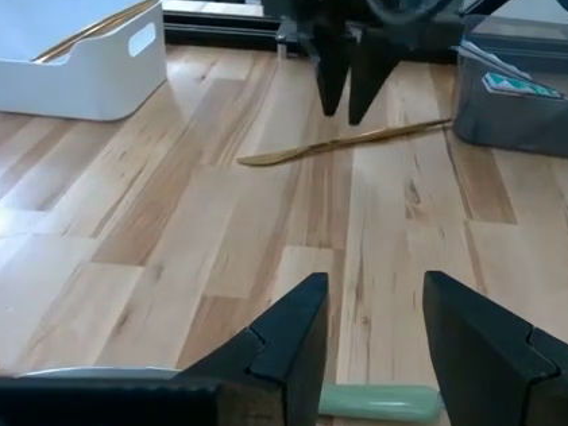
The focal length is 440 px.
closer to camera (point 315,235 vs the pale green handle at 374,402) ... the pale green handle at 374,402
